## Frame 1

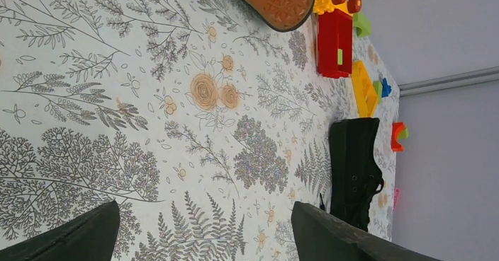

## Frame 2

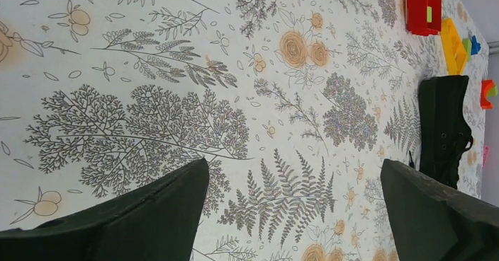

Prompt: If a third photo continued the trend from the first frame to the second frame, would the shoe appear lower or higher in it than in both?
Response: higher

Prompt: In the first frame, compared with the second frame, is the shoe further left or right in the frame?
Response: left

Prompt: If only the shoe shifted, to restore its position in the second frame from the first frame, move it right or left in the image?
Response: right

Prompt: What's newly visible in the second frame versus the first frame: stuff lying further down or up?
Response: down

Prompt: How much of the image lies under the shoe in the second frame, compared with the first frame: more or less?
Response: more

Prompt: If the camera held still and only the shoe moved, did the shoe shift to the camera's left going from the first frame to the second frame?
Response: no

